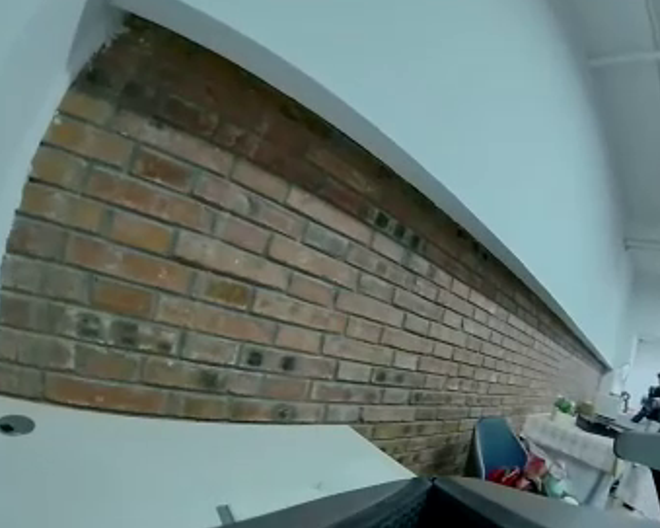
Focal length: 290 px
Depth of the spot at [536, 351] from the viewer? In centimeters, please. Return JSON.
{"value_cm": 140}
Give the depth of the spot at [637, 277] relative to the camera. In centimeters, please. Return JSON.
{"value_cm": 302}
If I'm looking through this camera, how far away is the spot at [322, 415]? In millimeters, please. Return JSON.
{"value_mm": 707}
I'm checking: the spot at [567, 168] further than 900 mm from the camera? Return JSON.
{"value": true}
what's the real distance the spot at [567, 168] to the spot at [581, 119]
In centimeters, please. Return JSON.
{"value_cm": 46}
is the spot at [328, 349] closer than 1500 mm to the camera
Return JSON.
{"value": true}
